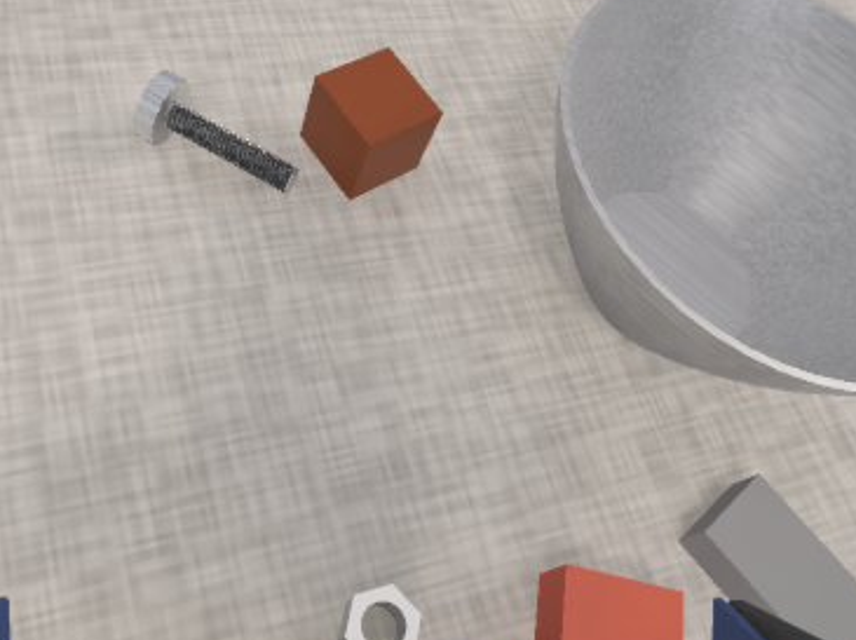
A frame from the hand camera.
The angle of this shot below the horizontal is 58 degrees.
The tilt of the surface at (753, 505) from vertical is 89 degrees.
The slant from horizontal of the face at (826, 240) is 57 degrees.
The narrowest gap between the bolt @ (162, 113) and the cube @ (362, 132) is 1.5 centimeters.
